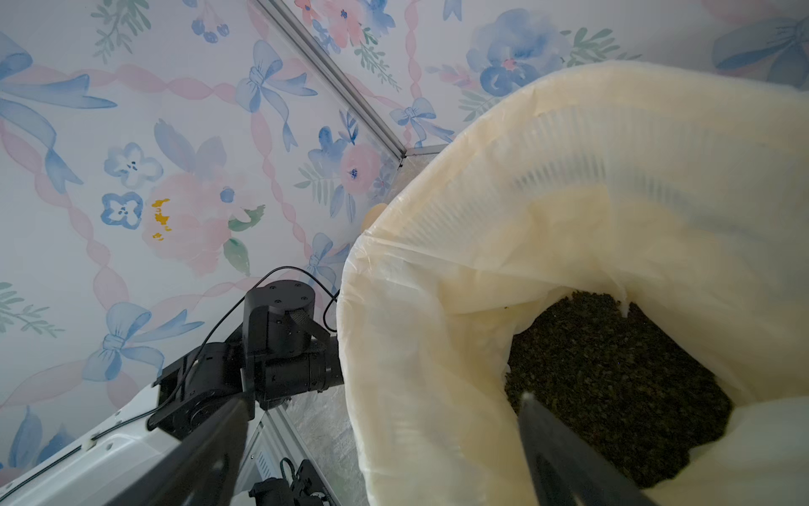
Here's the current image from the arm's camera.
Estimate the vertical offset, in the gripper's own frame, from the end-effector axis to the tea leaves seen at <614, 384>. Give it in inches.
Down by 6.4 inches.
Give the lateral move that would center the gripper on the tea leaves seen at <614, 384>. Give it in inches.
Right by 9.5 inches.
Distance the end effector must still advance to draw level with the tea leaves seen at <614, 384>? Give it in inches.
5.9 inches.
